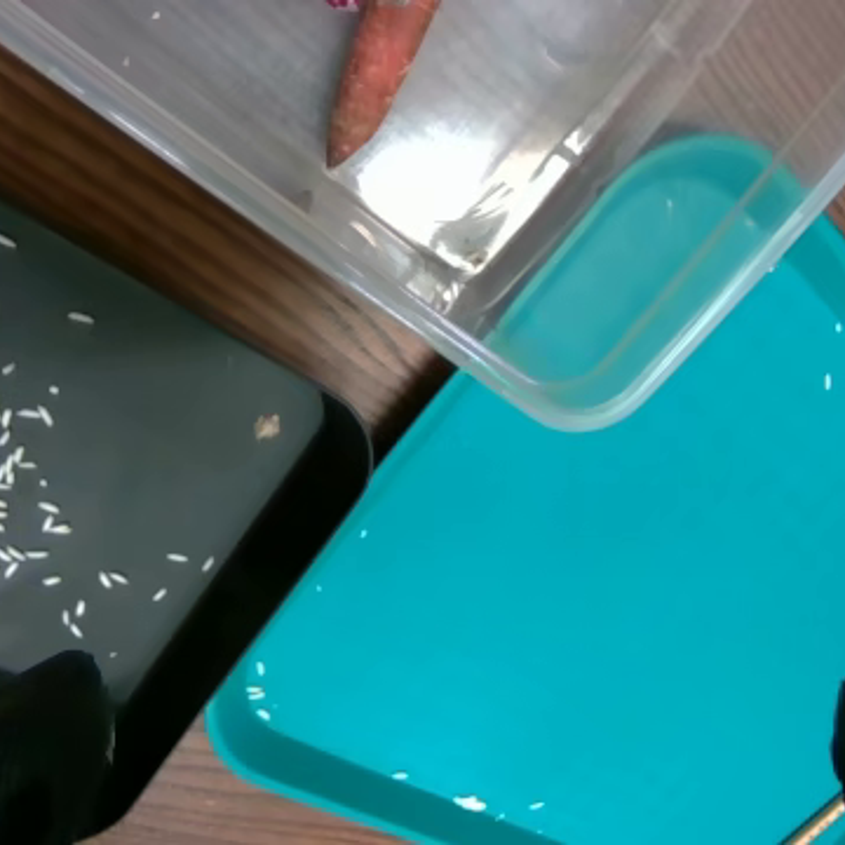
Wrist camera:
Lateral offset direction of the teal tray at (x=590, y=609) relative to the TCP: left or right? right
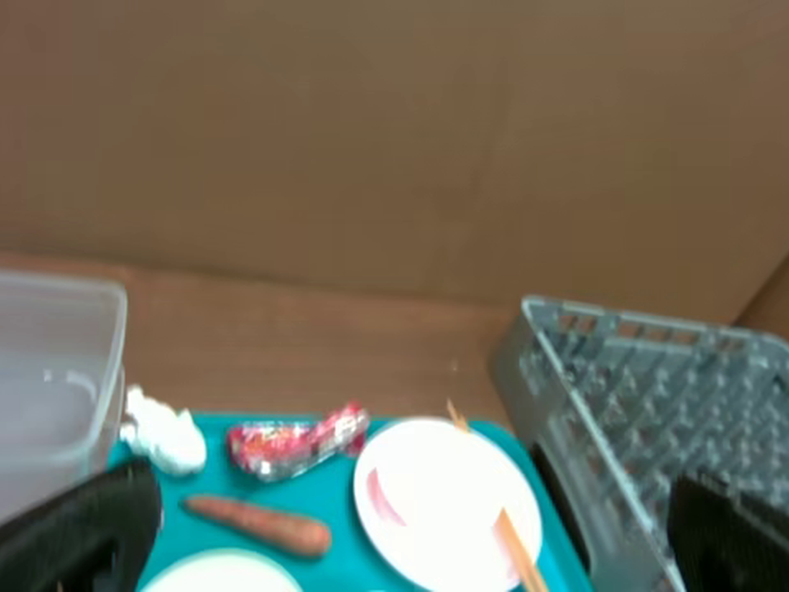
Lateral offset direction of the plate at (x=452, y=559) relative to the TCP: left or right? right
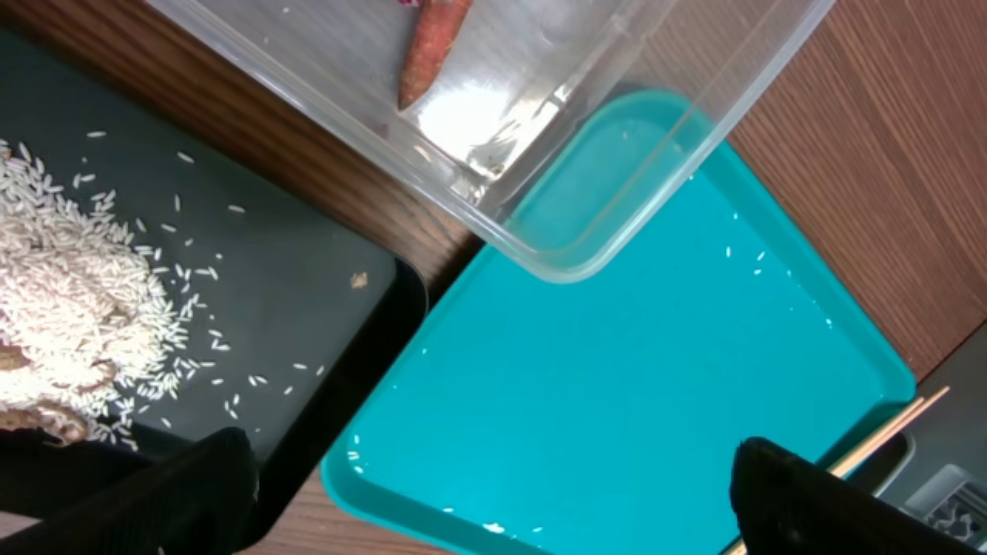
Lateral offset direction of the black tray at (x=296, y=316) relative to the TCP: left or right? left
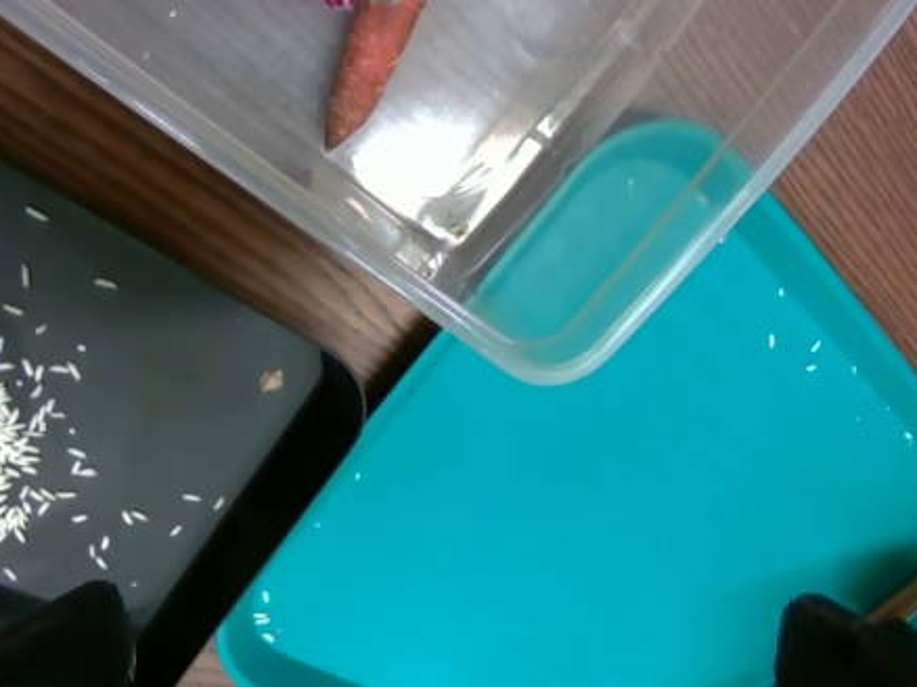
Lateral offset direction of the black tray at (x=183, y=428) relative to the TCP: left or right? left
